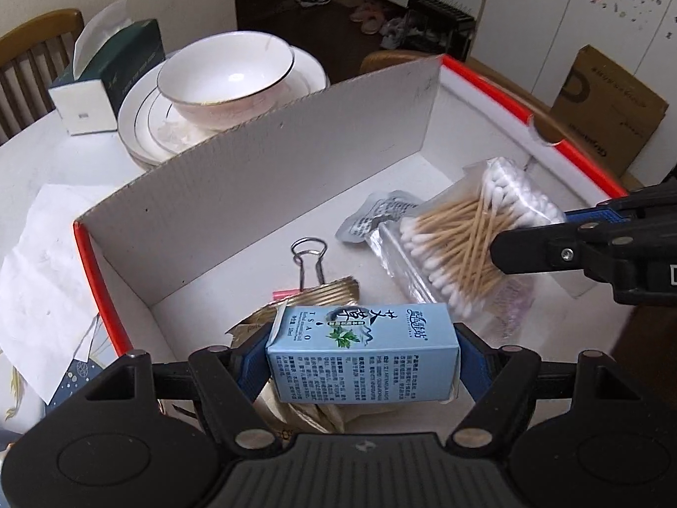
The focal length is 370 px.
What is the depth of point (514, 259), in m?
0.139
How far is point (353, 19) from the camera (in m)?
2.044
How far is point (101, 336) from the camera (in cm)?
22.0
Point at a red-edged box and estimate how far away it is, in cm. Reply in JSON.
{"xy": [269, 158], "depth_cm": 22.5}
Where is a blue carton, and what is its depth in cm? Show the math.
Pixel: (360, 351)
Opposite edges: (267, 356), (460, 353)
Size in the image = √((460 - 267)² + (356 - 353)²) = 193 px
Real size ≈ 6.8 cm
Depth = focal length × real size / size in the image = 370 × 6.8 / 193 = 13.0 cm
